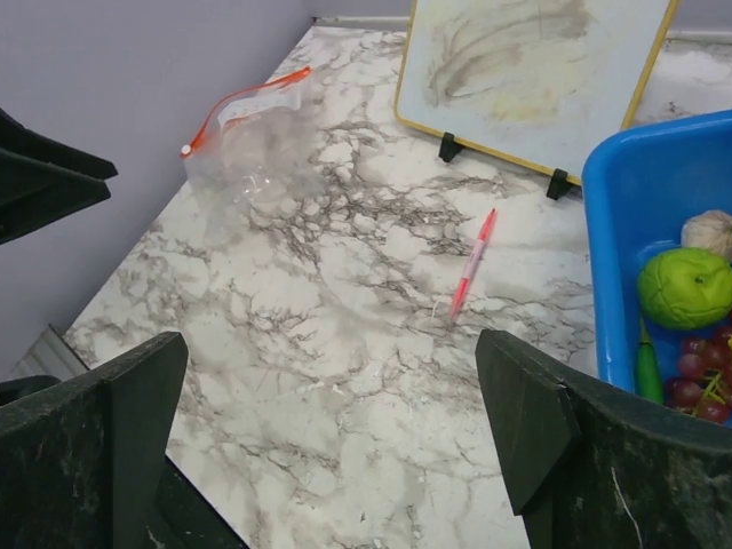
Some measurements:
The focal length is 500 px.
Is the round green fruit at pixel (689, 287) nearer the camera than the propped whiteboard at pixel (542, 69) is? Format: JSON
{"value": true}

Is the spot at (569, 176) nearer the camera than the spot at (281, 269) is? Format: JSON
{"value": true}

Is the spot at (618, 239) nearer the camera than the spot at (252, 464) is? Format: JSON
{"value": true}

